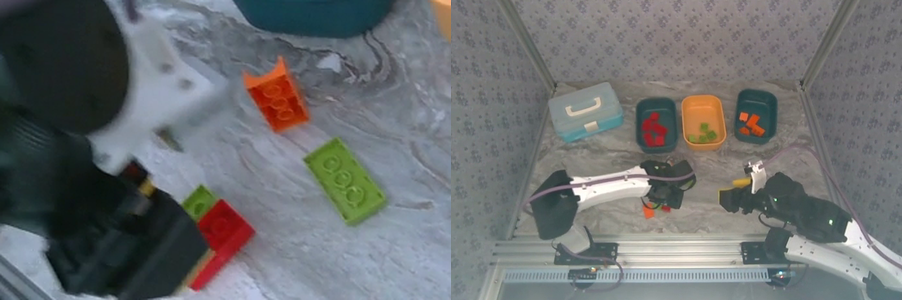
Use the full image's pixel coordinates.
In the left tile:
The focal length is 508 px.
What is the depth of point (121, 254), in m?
0.24
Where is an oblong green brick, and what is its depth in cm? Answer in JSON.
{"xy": [347, 183], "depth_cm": 35.6}
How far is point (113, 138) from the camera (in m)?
0.24
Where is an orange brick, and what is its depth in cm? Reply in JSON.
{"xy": [275, 96], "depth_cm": 38.2}
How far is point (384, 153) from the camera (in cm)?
36.6
